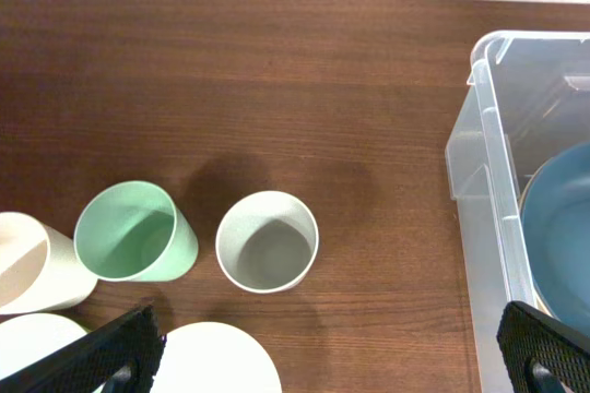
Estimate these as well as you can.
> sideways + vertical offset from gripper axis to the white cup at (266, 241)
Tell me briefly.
Go 6.8 cm to the left and 12.0 cm down.
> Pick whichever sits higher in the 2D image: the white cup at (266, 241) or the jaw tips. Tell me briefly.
The white cup at (266, 241) is higher in the 2D image.
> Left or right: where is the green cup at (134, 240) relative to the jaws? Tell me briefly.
The answer is left.
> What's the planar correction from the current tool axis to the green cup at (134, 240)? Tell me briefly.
Go 18.6 cm to the left and 10.9 cm down.
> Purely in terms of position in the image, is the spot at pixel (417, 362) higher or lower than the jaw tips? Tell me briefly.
The spot at pixel (417, 362) is lower in the image.
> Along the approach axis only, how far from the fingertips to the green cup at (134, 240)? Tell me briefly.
Around 20.6 cm forward.
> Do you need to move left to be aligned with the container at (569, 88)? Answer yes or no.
no
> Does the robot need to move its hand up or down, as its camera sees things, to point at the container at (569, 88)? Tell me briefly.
Looks like up.
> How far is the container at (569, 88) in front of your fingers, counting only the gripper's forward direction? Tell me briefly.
Approximately 25.0 cm.
